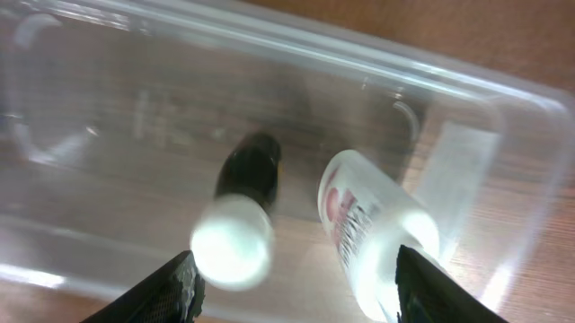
You're looking through the wrist camera. How would you move to aim straight at the white cap at pixel (232, 234)? Left: 19 mm, up: 2 mm
Would a 80 mm advance of the TCP along its approach vector fall short of the container at pixel (142, 81)? Yes or no? Yes
Please state the horizontal and vertical adjustment that aligns the gripper's axis with the container at pixel (142, 81). Left: 101 mm, up: 37 mm
Give the horizontal offset in the image from the fingertips to the white bottle at pixel (374, 219). Right: 39 mm
how much further does the gripper need to advance to be level with the white cap at pixel (232, 234) 14 mm
How far ahead of the fingertips, in the direction they point, is the white bottle at pixel (374, 219)? 35 mm
